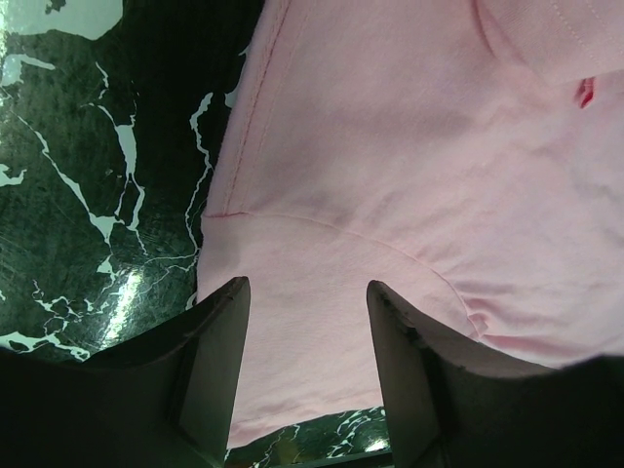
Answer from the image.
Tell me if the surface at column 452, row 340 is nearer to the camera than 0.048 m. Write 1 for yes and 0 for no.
0

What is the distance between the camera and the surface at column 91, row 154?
116 mm

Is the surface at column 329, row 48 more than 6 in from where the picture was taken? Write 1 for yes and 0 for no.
0

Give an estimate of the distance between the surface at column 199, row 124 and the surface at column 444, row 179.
112 mm

